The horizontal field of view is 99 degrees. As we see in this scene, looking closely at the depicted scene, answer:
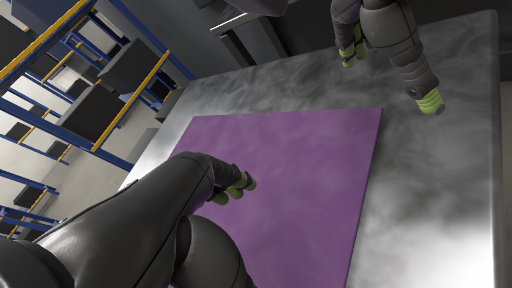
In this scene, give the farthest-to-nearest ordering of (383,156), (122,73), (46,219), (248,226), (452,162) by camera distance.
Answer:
(46,219) → (122,73) → (248,226) → (383,156) → (452,162)

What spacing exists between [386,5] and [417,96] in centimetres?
8.0

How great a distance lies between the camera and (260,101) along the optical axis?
54.1cm

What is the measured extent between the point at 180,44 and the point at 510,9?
1942mm

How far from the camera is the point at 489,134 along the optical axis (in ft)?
0.833

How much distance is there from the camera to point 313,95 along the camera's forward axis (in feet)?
1.474

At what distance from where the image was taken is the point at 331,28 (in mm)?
1213

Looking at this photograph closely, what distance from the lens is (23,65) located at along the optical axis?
1.187 meters

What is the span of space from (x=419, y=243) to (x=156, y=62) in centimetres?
200.3

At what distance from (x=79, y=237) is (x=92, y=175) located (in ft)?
13.588

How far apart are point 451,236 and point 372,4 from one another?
0.238m

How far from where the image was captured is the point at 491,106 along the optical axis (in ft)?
0.881

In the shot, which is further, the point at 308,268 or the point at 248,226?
the point at 248,226

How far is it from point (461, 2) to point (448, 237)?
115.6 cm

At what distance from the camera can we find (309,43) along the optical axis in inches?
53.19

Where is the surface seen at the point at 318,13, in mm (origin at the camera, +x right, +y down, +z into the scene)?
(334, -698, 1170)

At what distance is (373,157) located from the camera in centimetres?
31.3

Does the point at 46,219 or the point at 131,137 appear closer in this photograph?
the point at 46,219

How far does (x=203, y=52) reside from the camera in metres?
1.824

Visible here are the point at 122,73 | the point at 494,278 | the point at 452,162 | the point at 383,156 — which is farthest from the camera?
the point at 122,73

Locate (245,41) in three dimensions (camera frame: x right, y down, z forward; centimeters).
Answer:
(-7.4, -72.2, 154.0)

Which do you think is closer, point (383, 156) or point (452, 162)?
point (452, 162)

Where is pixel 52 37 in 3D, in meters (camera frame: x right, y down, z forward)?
(-1.168, -0.611, 1.256)
